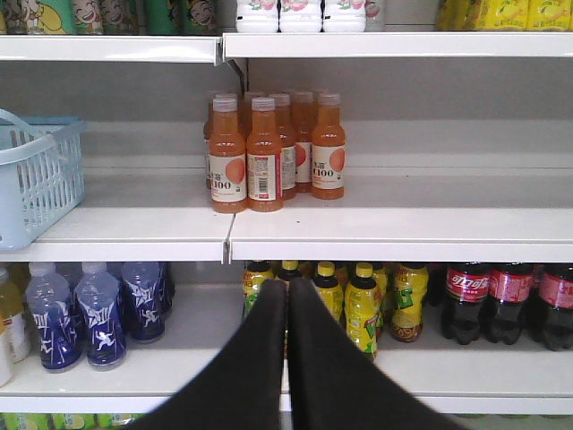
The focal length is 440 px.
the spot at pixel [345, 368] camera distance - 8 cm
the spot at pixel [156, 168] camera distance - 100 cm
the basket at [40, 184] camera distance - 68 cm
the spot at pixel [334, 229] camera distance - 72 cm
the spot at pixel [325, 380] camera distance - 7 cm
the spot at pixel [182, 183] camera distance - 95 cm
